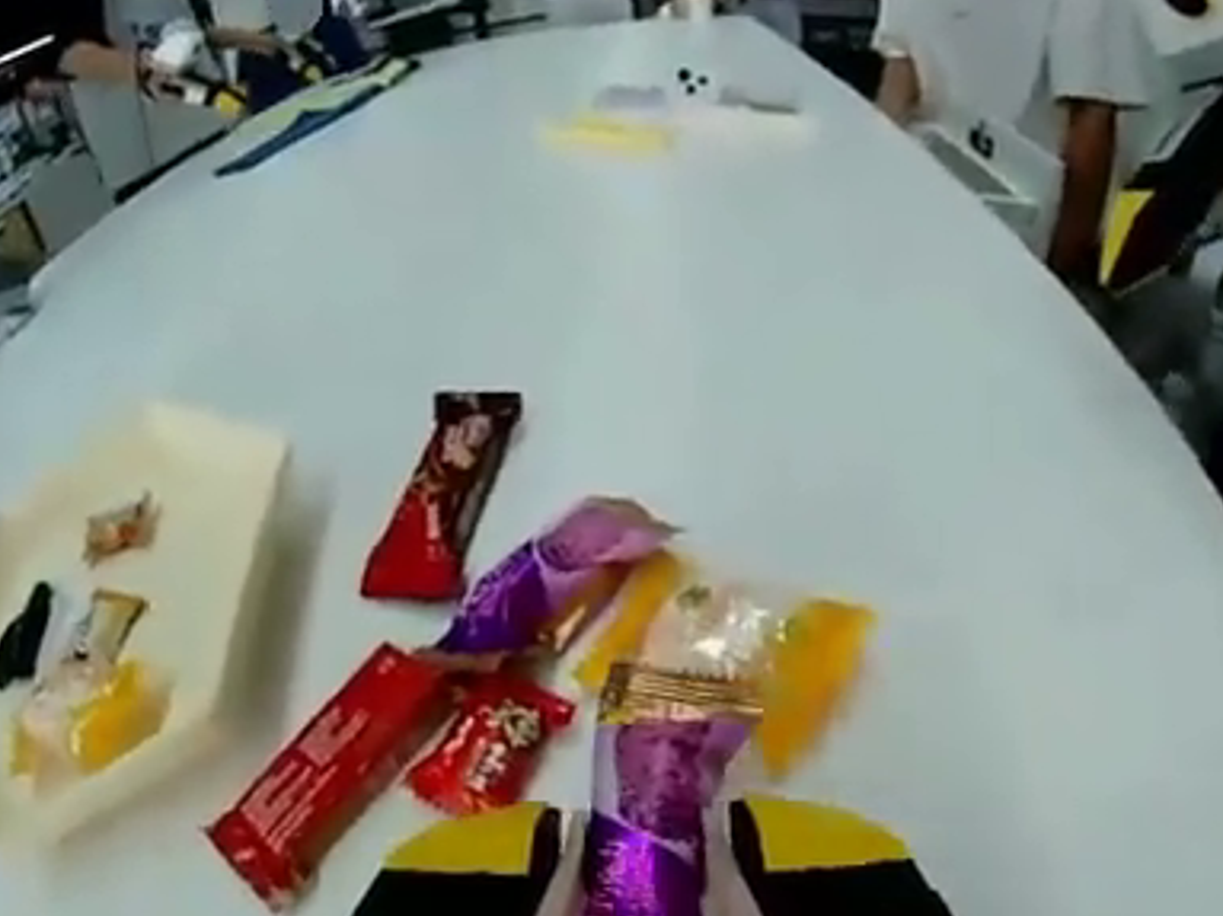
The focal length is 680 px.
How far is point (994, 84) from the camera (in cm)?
69.8
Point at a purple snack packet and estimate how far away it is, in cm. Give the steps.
Position in the image: (541, 595)
Edge pixels: (511, 552), (583, 625)
Span in pixels = √((583 - 511)² + (625 - 552)²) = 103 px
Actual span ≈ 3.0 cm
Distance from the camera = focal length · actual span / span in pixels = 680 · 3.0 / 103 = 19.8 cm
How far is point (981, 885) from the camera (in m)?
0.130
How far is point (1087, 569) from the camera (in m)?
0.191
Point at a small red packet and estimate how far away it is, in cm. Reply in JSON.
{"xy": [423, 550], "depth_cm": 21.5}
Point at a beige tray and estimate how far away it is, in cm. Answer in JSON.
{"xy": [215, 470], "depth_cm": 24.9}
